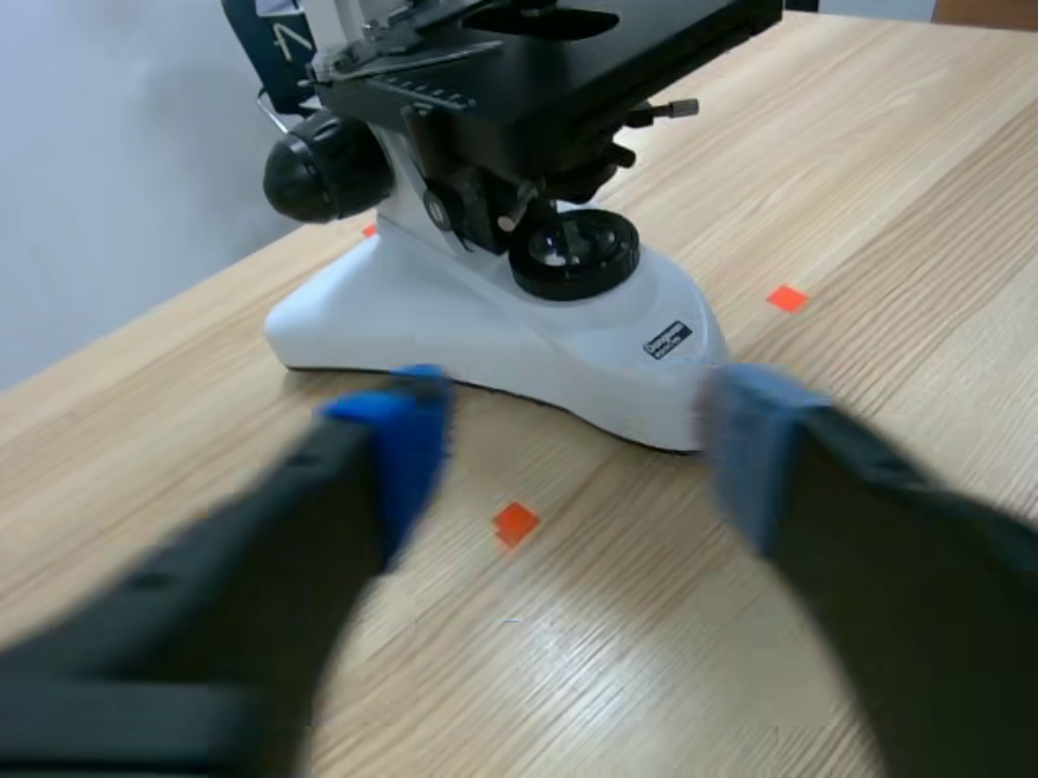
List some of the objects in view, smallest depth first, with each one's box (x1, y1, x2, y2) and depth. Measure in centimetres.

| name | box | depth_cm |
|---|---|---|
| white microscope | [264, 0, 782, 452] | 20.9 |
| orange square sticker | [493, 502, 538, 548] | 31.1 |
| orange square sticker | [767, 285, 808, 313] | 38.3 |

